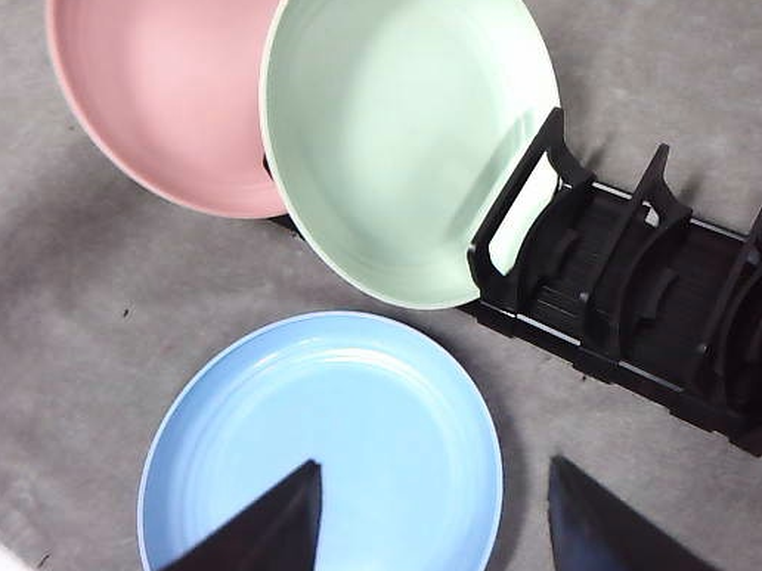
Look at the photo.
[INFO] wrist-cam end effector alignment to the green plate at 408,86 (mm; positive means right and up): -13, 59
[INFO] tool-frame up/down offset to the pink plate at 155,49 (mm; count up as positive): 79
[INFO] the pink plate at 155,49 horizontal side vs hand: left
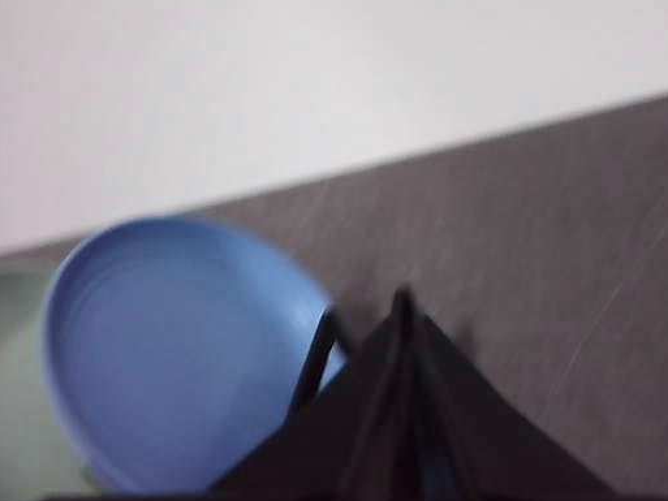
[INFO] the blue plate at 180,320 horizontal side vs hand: left
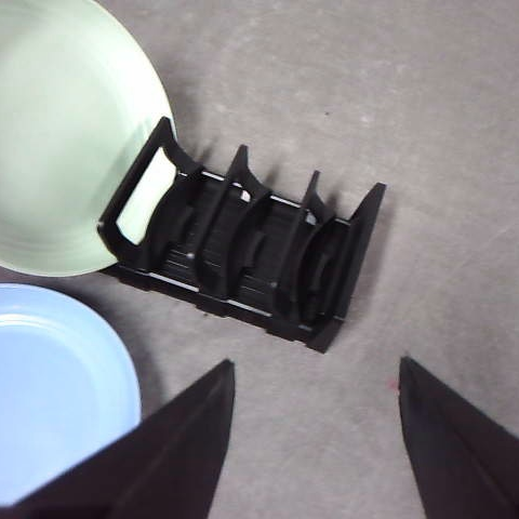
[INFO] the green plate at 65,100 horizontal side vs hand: left
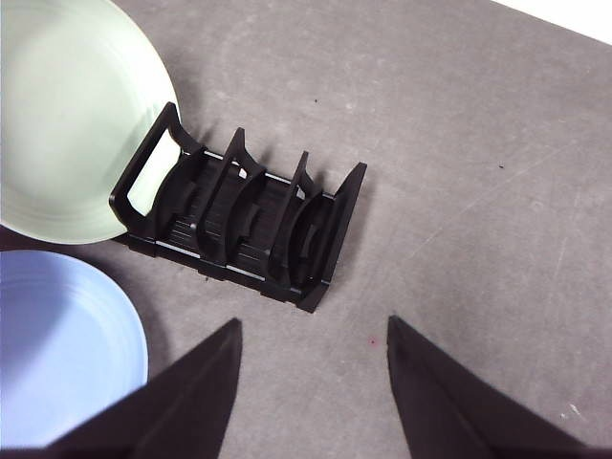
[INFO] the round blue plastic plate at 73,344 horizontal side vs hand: left
